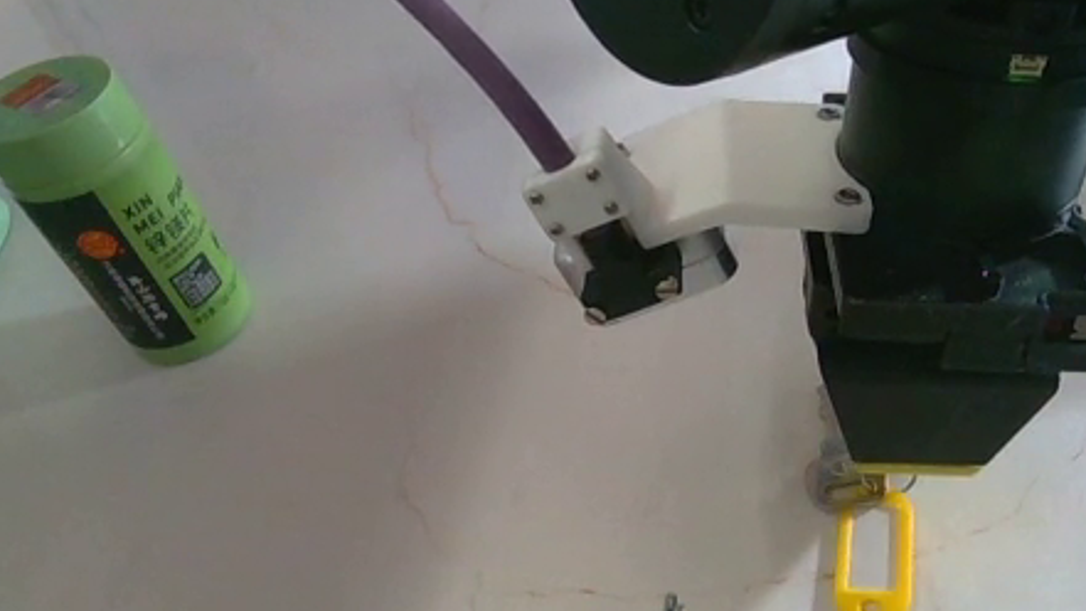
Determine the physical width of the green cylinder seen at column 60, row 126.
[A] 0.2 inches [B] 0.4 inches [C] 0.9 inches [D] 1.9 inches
D
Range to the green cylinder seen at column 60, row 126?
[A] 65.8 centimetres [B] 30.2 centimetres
B
